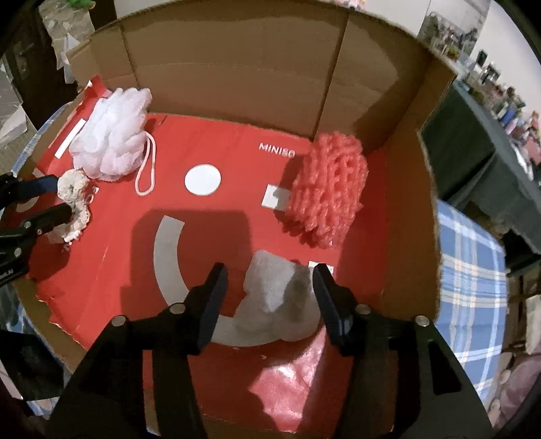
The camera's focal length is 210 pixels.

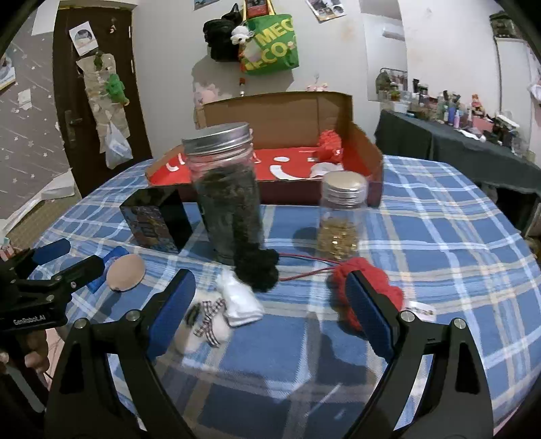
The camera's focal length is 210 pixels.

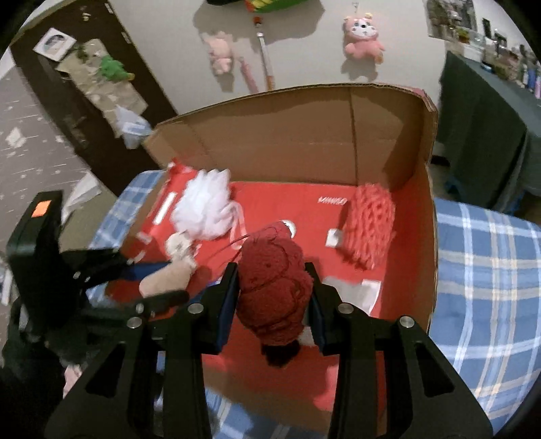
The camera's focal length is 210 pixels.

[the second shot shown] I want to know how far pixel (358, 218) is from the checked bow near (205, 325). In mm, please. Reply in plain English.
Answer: I'd say 153 millimeters.
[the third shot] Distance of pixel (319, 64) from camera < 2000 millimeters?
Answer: Yep.
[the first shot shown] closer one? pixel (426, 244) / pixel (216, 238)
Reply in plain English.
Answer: Pixel (426, 244) is closer to the camera.
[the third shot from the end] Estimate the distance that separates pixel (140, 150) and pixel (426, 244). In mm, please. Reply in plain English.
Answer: Straight line: 225 millimeters.
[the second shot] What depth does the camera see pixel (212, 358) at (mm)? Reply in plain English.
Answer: It's about 123 millimeters away.
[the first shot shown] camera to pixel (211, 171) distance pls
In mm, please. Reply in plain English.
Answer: It's 177 millimeters away.
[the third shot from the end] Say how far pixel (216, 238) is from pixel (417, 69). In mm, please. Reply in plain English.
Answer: approx 200 millimeters
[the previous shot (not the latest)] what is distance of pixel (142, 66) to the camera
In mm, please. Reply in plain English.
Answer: About 1158 millimeters.
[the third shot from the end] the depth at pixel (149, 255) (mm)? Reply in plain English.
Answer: The depth is 139 millimeters.
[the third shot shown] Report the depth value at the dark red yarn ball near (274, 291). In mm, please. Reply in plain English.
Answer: 89 millimeters from the camera.
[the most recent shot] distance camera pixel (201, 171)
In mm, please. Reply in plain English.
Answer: I'd estimate 272 millimeters.
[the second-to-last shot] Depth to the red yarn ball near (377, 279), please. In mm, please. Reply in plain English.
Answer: Looks like 136 millimeters.
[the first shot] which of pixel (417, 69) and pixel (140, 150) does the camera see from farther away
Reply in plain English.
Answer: Pixel (140, 150) is further.
